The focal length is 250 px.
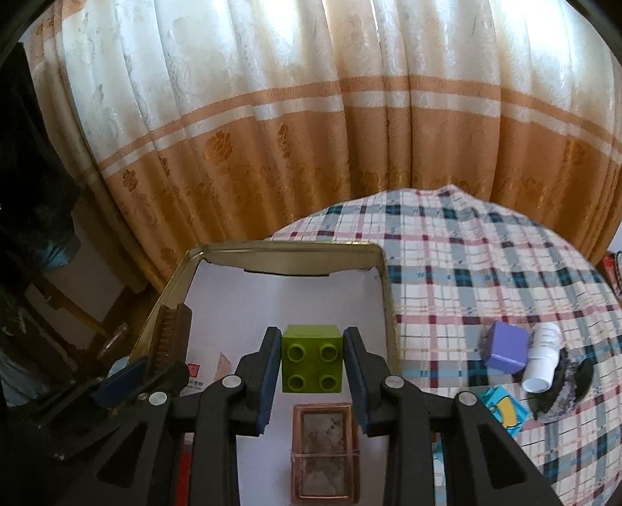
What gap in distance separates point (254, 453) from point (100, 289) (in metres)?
1.343

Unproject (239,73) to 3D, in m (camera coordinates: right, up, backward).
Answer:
(-0.168, 0.433, -0.462)

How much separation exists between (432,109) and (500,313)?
1.241 ft

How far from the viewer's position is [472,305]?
205 millimetres

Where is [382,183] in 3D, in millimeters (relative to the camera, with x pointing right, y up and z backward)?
(156, 155, -519)

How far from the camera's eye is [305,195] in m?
0.612

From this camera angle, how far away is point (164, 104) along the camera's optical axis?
479 mm

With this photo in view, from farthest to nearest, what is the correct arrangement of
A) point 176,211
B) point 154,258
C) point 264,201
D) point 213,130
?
point 154,258 → point 176,211 → point 264,201 → point 213,130

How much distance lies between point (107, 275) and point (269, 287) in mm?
1278

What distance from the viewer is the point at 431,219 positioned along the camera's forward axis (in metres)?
0.296

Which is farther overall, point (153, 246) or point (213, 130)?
point (153, 246)

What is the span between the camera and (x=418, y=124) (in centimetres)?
39.9

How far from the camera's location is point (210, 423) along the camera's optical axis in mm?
53

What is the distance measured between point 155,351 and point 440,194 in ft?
1.309

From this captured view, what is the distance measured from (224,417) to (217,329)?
0.167m

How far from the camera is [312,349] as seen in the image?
10.7 cm

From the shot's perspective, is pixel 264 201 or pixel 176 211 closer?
pixel 264 201

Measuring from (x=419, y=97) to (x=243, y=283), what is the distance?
0.437 meters

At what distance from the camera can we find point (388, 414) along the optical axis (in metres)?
0.064

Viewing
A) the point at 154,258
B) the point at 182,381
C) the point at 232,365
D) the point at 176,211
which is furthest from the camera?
the point at 154,258

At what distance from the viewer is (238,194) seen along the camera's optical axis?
651 millimetres

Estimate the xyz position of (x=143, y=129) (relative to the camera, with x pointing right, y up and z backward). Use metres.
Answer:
(-0.520, 0.397, -0.578)
